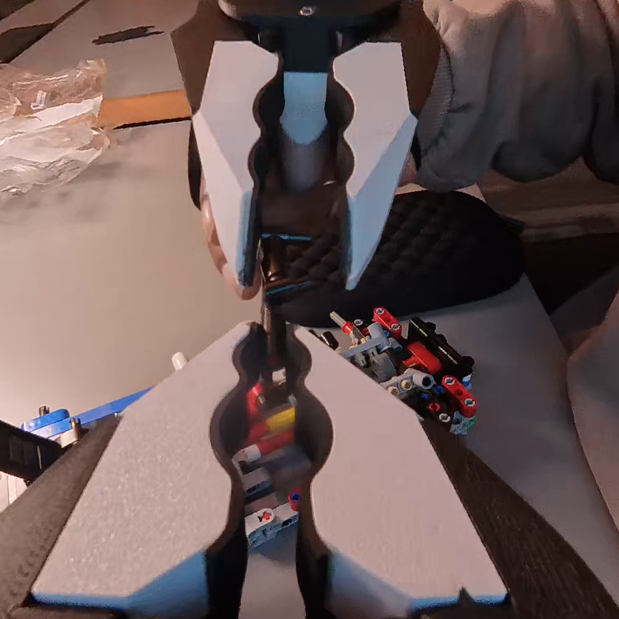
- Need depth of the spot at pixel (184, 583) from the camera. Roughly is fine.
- Its depth is about 6 centimeters.
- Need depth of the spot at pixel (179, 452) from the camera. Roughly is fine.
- Its depth is about 8 centimeters.
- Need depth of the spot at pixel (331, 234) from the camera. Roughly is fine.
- Its depth is about 38 centimeters.
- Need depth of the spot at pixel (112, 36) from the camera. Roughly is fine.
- Its depth is about 87 centimeters.
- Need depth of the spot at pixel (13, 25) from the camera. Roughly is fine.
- Its depth is about 106 centimeters.
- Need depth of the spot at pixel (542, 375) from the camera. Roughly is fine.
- Its depth is about 28 centimeters.
